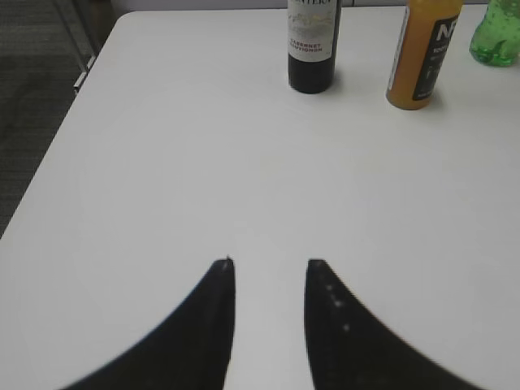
offset from gripper axis to the wine bottle (mm) = right 57 and up 60
axial distance tip to the wine bottle (mm) = 410
